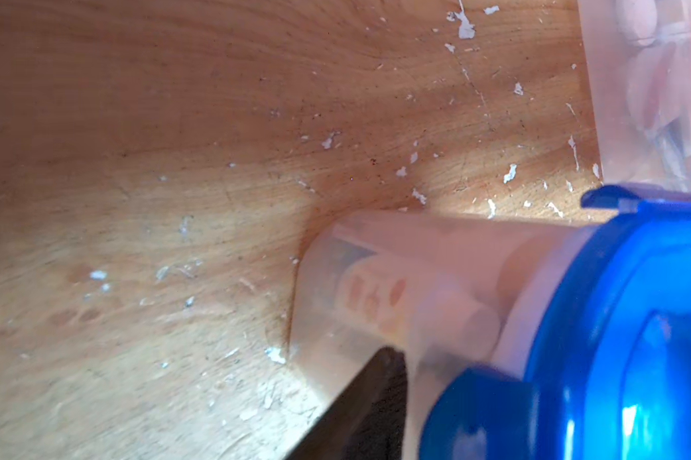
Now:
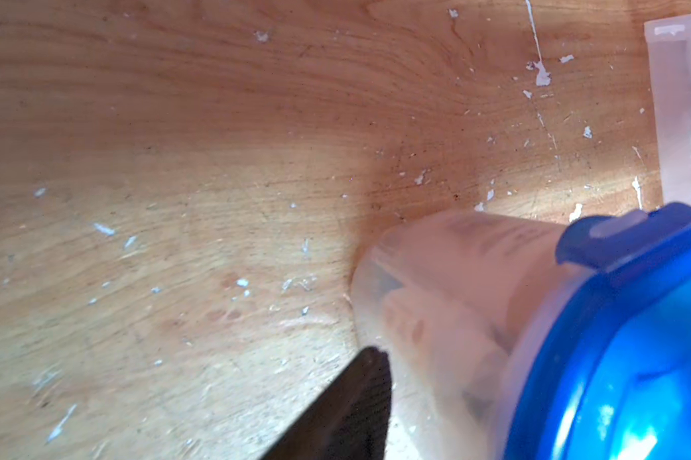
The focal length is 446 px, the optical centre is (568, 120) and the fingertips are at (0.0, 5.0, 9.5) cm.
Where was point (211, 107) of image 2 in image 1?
[30, 59]
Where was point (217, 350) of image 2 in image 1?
[67, 360]
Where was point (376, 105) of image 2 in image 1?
[267, 57]
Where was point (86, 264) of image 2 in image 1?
out of view
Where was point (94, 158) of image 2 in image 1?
out of view
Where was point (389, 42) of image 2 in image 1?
out of view
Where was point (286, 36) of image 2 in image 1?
out of view
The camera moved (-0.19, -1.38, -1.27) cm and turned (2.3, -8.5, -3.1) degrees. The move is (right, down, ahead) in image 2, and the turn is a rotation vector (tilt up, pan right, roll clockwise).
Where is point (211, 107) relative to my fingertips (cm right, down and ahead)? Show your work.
Match in image 1: (30, 59)
Lens distortion: small
Without the rotation = (30, 59) rotated by (-2.3, 8.5, 3.1) degrees = (174, 61)
Shift in y = 61 - 107 = -46 px
Pixels from centre = 61 - 120 = -59 px
Depth = (focal length × move down - pixels from centre × move ahead) / shift = (446 × (-1.38) - (-59) × (-1.27)) / (-46) = (-615.48 - 74.93) / (-46) = -690.41 / (-46) = 15.0 cm
Right of the camera = (x - centre x) × depth / focal length = (211 - 568) × 15.0 / 446 = -12.0 cm
Down from the camera = (y - centre y) × depth / focal length = (107 - 120) × 15.0 / 446 = -0.4 cm
From the fingertips = (right, down, depth) - fingertips = (-12.0, -0.4, 15.0) - (0.0, 5.0, 9.5) = (-12.0, -5.4, 5.5) cm
Would closing now pinch that exact spot? no
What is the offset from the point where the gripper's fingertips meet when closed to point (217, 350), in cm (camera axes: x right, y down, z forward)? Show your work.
Match in image 1: (67, 360)
Lens distortion: small
Without the rotation = (67, 360) rotated by (-2.3, 8.5, 3.1) degrees = (178, 326)
Shift in x = 178 - 217 = -39 px
Pixels from centre = 178 - 568 = -390 px
Depth = (focal length × move right - pixels from centre × move ahead) / shift = (446 × (-0.19) - (-390) × (-1.27)) / (-39) = (-84.74 - 495.3) / (-39) = -580.04 / (-39) = 14.9 cm
Right of the camera ≈ -11.8 cm
Down from the camera ≈ 7.2 cm
From the fingertips = (right, down, depth) - fingertips = (-11.8, 7.2, 14.9) - (0.0, 5.0, 9.5) = (-11.8, 2.2, 5.4) cm
Would closing now pinch that exact spot? no
